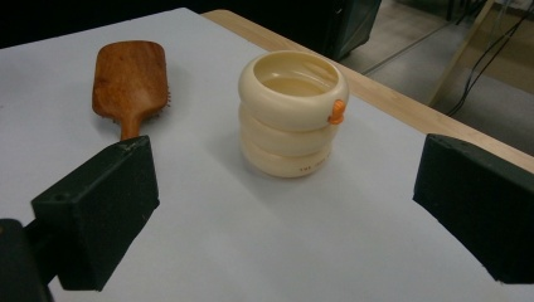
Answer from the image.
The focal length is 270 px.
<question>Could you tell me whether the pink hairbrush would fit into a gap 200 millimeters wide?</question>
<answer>not in this picture</answer>
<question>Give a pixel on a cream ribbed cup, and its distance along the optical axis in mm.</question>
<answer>[290, 113], 224 millimeters</answer>
